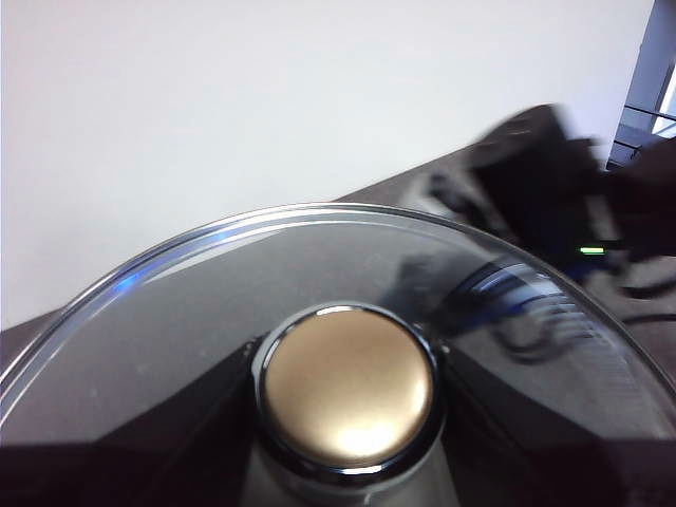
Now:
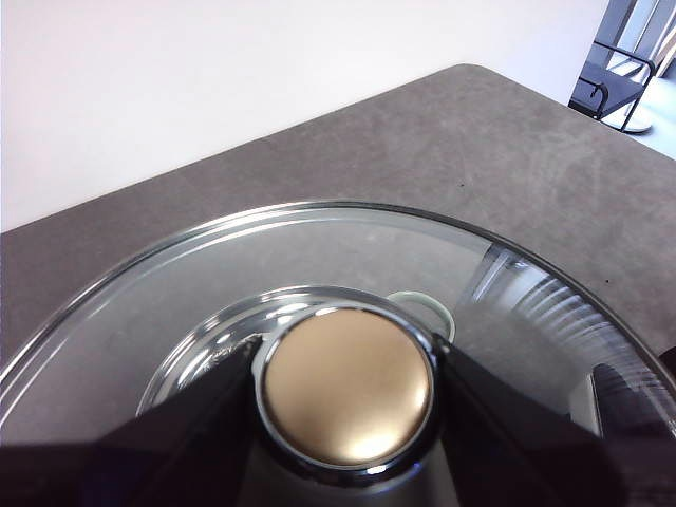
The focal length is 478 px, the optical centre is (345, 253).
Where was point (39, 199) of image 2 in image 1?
hidden
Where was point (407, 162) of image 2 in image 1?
hidden
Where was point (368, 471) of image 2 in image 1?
moved
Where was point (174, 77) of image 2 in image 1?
[246, 162]
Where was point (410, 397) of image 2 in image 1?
moved
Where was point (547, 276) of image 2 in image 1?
moved
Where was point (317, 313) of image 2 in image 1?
moved
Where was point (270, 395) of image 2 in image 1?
moved
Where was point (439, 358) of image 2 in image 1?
on the gripper
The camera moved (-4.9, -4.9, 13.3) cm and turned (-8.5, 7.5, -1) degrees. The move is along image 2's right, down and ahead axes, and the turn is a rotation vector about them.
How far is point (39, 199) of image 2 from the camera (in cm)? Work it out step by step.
Same point in image 1: hidden, so can't triangulate
Depth by eye ~ 62.9 cm
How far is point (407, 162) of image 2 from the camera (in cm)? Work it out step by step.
Same point in image 1: hidden, so can't triangulate
Depth by eye ~ 79.2 cm
